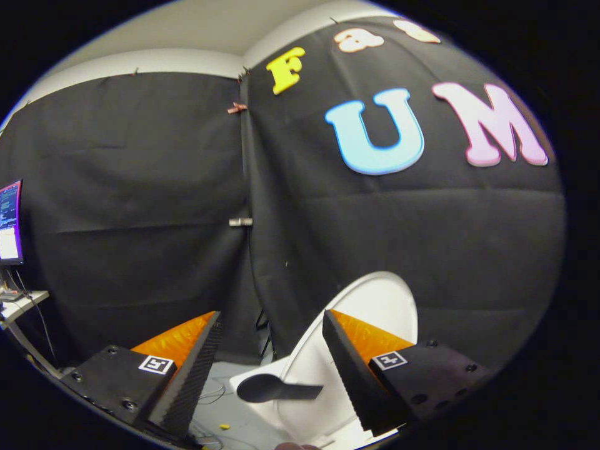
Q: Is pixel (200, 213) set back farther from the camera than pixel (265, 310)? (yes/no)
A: no
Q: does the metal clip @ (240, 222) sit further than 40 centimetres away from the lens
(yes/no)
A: yes
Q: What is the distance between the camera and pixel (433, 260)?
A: 50.3 centimetres
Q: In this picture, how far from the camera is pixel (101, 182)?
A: 50.1 centimetres
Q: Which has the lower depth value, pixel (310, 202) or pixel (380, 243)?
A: pixel (380, 243)
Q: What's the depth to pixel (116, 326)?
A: 51.7 centimetres
